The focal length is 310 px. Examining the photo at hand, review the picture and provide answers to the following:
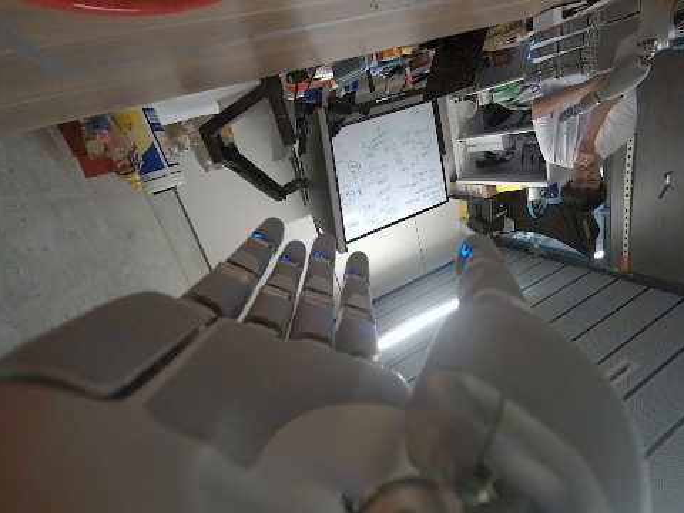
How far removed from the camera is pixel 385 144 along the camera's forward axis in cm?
233.2

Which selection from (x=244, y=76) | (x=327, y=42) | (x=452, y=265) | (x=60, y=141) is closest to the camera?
(x=327, y=42)

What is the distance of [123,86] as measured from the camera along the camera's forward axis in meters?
0.540

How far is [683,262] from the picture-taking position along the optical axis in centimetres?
174.3

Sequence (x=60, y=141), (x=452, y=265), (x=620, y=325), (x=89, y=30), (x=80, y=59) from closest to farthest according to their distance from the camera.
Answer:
1. (x=89, y=30)
2. (x=80, y=59)
3. (x=60, y=141)
4. (x=620, y=325)
5. (x=452, y=265)

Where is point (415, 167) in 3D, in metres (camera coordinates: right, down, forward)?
(0.587, -0.646, 2.448)

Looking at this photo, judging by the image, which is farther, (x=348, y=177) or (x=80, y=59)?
(x=348, y=177)

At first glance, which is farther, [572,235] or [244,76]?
[572,235]

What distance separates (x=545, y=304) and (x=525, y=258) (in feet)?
2.359

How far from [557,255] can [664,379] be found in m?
1.359

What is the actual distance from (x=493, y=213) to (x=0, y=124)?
2.778m

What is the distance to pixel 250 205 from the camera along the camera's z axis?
241.8 centimetres

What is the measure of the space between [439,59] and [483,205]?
1.712 meters

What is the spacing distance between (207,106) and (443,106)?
195.1 centimetres

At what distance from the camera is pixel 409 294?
9.368 feet

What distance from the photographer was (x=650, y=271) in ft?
6.340

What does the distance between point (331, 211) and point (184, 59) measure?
1.607ft

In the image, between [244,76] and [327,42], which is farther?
[244,76]

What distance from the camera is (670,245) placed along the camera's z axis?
1.783m

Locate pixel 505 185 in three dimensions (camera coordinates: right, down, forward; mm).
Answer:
(1232, -489, 2264)

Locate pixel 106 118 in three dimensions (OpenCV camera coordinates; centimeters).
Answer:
(-58.1, -31.6, 86.7)

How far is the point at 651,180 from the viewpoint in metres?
1.779

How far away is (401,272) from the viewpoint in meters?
2.946
